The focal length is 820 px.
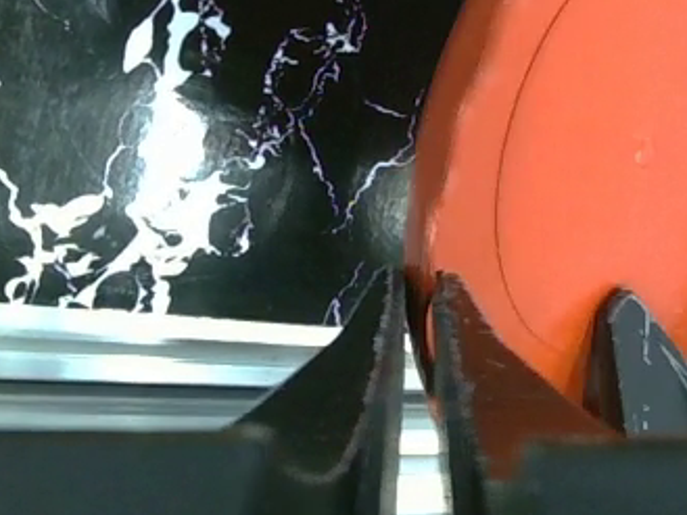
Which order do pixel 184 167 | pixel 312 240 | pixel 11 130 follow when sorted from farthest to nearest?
pixel 312 240 > pixel 184 167 > pixel 11 130

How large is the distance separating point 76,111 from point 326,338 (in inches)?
6.34

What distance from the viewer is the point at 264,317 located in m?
0.288

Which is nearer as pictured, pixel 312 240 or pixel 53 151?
pixel 53 151

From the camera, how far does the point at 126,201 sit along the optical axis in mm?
252

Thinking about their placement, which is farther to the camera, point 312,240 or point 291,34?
point 312,240

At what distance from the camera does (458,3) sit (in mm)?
262

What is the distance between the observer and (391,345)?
4.68 inches

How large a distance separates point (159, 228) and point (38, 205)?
3.5 centimetres

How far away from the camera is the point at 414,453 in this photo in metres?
0.341

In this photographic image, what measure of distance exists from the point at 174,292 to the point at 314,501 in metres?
0.210

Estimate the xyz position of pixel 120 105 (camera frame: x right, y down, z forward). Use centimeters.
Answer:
(-6.4, -4.4, 23.9)

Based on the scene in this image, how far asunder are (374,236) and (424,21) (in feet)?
0.253

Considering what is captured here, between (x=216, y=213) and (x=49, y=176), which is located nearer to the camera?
(x=49, y=176)

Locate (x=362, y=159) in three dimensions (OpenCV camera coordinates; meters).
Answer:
(0.007, -0.033, 0.275)

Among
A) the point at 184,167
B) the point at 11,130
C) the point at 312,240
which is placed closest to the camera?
the point at 11,130

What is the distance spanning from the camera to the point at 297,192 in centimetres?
27.2

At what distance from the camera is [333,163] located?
0.890 feet

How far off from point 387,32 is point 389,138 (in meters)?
0.037

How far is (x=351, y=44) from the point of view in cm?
25.6

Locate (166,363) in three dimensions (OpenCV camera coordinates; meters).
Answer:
(-0.058, 0.034, 0.282)

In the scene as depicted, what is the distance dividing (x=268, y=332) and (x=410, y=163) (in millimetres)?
76

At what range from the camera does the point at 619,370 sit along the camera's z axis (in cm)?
19.0
